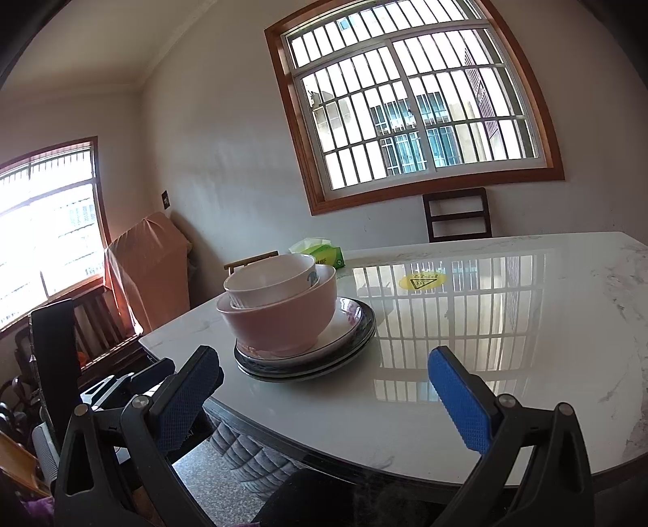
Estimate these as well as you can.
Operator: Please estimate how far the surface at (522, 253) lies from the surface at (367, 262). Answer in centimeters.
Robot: 41.9
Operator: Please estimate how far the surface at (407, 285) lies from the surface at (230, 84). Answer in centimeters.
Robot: 204.2
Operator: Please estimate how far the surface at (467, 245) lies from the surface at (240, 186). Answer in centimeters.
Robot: 163.1
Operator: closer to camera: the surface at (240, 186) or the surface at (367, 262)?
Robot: surface at (367, 262)
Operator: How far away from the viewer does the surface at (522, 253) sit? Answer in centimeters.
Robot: 43.5
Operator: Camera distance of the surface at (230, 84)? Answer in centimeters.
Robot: 144.7
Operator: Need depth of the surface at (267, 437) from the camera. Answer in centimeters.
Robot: 20.1
